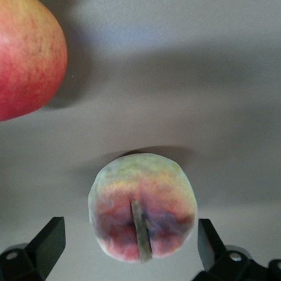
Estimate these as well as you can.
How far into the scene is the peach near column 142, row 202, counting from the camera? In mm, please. 138 millimetres.
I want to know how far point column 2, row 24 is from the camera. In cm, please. 10.0 centimetres.
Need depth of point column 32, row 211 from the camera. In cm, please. 21.1 centimetres.
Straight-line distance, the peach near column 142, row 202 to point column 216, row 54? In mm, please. 109 millimetres.
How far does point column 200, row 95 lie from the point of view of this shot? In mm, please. 162 millimetres.
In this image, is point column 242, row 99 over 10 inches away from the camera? No.
